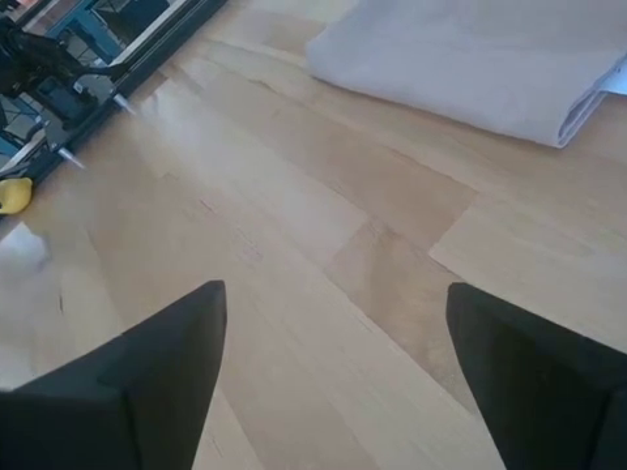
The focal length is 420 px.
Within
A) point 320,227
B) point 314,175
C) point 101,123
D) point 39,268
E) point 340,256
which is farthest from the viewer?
point 101,123

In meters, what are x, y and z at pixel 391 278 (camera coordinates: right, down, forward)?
(0.044, 0.025, 0.241)

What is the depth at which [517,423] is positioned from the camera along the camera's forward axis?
0.08 metres

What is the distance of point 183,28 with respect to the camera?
63.0 cm

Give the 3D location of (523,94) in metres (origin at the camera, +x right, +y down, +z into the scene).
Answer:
(0.124, -0.083, 0.252)

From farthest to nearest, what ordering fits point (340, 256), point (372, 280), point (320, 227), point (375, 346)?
point (320, 227) → point (340, 256) → point (372, 280) → point (375, 346)

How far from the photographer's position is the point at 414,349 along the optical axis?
21.3 centimetres

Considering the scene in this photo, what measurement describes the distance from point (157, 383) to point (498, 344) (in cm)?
6.5

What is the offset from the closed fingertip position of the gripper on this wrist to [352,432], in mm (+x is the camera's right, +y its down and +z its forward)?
(11, 77, 95)

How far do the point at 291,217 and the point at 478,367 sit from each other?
22.6 centimetres

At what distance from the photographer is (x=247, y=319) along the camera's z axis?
0.28 meters

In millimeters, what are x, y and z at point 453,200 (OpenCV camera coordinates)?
(82, -20, 250)

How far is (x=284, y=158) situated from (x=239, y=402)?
194 millimetres

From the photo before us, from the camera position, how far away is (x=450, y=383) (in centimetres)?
19.6

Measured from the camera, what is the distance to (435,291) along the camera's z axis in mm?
224

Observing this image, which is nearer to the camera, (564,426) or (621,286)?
(564,426)

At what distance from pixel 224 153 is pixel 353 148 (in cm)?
14.4

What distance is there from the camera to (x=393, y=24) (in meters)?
0.36

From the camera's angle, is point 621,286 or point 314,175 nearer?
point 621,286

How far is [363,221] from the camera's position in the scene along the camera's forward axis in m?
0.27

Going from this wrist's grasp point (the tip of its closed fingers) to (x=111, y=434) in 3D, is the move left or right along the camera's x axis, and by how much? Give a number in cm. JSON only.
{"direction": "left", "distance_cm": 3.3}

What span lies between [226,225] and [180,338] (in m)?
0.27

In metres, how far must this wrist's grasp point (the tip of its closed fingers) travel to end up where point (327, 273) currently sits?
0.16

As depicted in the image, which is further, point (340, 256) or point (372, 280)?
point (340, 256)

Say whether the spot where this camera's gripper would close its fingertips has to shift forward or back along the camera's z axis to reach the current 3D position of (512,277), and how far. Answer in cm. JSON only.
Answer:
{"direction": "forward", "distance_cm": 10.0}

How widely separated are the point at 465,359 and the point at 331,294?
0.16m

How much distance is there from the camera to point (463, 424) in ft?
0.60
